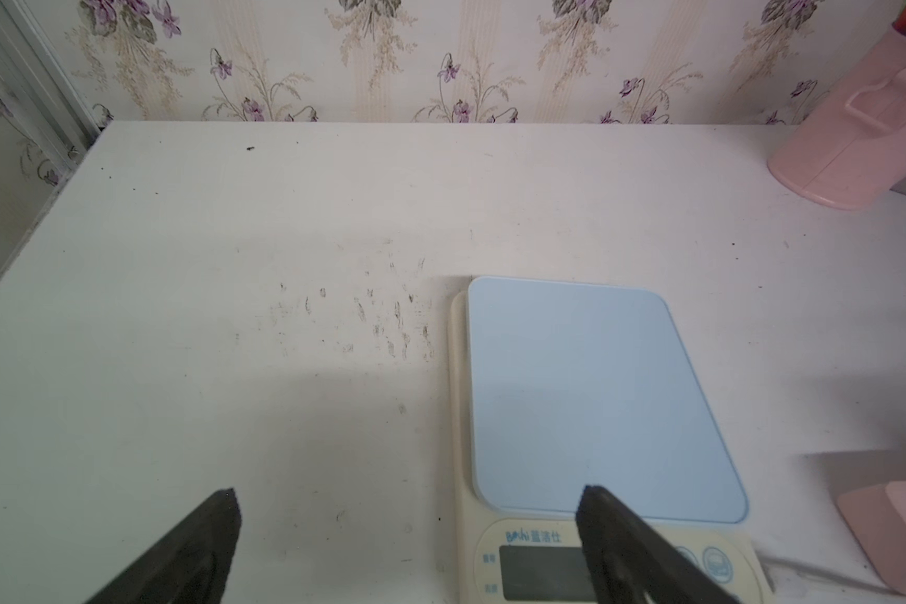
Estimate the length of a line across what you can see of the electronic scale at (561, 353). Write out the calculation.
Real size ≈ 13.3 cm
Edge pixels: (453, 457), (725, 447)
Size in pixels = sqrt((725 - 453)^2 + (457 - 447)^2) = 272 px
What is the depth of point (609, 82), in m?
0.406
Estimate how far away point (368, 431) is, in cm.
20.0
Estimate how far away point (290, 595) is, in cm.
15.9
